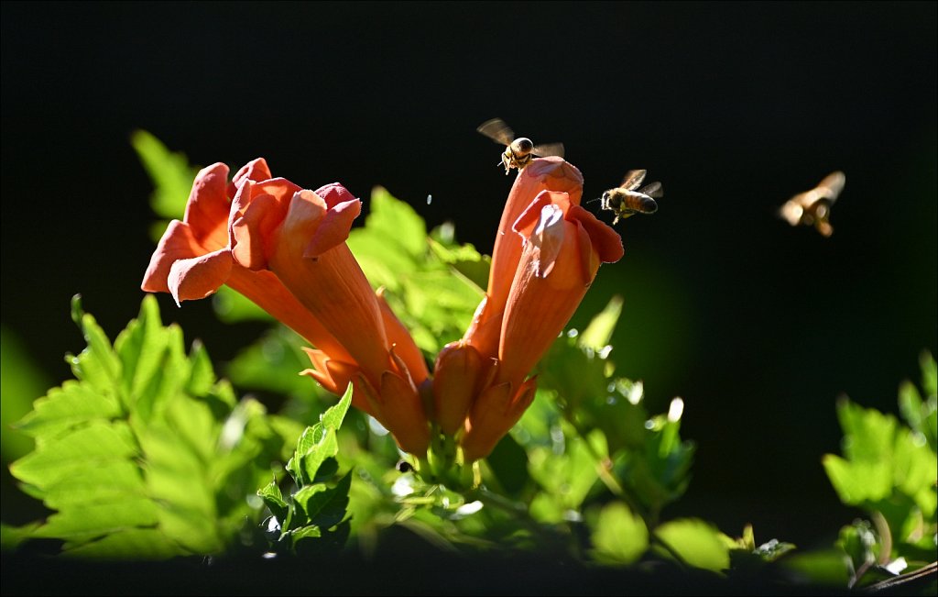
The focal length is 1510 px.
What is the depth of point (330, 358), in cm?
33.8
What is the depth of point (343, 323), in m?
0.326
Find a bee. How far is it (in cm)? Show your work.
Location: (517, 146)
Opposite edges: (476, 128), (561, 157)
Size in the image = √((561 − 476)² + (157 − 128)²) = 90 px
Real size ≈ 2.1 cm
Depth = focal length × real size / size in the image = 1510 × 2.1 / 90 = 35.2 cm
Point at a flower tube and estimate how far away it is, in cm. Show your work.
Location: (336, 297)
Opposite edges: (247, 180), (428, 444)
Size in the image = √((428 − 247)² + (444 − 180)²) = 320 px
Real size ≈ 6.8 cm
Depth = focal length × real size / size in the image = 1510 × 6.8 / 320 = 32.1 cm
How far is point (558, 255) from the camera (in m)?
0.302
